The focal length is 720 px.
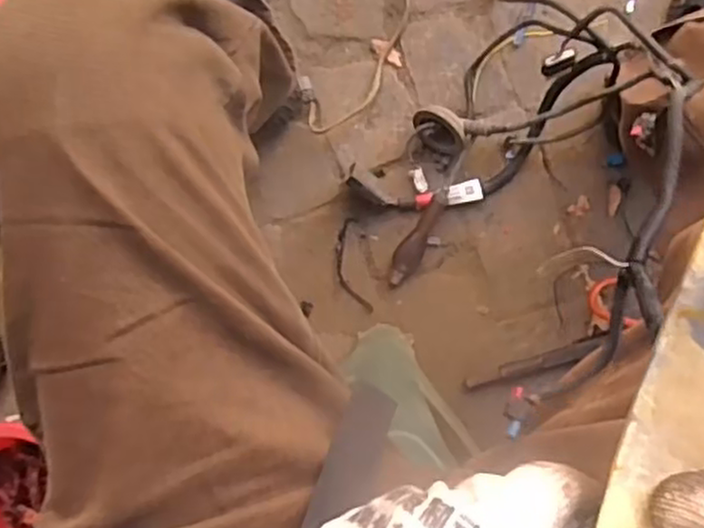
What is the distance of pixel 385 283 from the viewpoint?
2.829ft

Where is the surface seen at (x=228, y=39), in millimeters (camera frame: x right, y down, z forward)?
(-88, -160, 501)

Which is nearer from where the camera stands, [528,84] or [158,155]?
[158,155]

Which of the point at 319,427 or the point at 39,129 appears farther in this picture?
the point at 319,427

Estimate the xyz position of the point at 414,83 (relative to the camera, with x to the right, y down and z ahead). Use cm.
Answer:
(7.5, -21.7, 84.8)

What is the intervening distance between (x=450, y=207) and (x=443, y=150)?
0.227 feet

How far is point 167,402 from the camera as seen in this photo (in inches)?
15.20

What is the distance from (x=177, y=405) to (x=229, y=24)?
0.873ft

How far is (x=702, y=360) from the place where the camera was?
9.42 inches

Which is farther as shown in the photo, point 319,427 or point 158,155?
point 319,427

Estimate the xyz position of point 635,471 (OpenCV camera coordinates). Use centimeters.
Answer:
(9.4, 6.7, 24.7)

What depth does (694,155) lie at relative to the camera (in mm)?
547

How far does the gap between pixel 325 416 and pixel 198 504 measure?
87 millimetres

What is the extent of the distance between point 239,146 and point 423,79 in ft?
1.436

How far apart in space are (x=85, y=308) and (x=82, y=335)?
15 millimetres

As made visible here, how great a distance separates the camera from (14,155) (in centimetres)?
36.6

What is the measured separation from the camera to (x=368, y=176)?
2.745ft

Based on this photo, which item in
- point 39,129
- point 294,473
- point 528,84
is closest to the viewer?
point 39,129

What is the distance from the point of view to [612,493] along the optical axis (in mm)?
247

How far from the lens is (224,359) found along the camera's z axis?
1.334 ft

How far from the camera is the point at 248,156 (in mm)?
484

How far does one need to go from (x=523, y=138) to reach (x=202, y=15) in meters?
0.478

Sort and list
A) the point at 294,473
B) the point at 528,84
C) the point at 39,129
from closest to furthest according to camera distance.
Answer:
1. the point at 39,129
2. the point at 294,473
3. the point at 528,84
